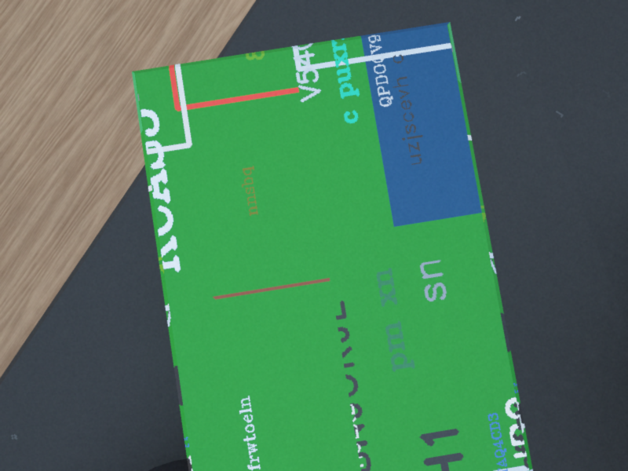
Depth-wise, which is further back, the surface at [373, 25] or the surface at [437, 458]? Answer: the surface at [373, 25]
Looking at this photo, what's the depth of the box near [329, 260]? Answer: 0.178 metres
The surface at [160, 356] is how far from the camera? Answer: 0.334 metres
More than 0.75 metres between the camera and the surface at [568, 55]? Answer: nope
